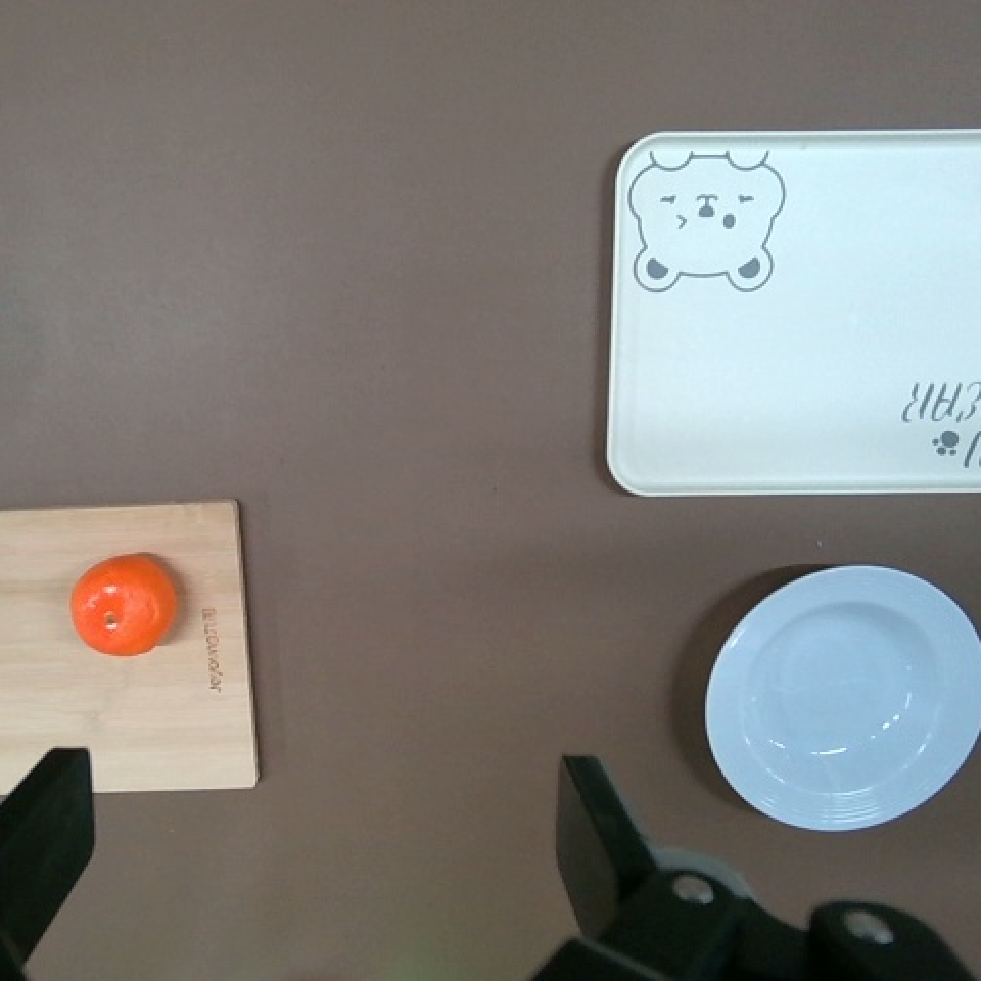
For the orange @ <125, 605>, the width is 8 centimetres.
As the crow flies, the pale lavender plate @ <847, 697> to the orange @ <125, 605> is 58 centimetres.
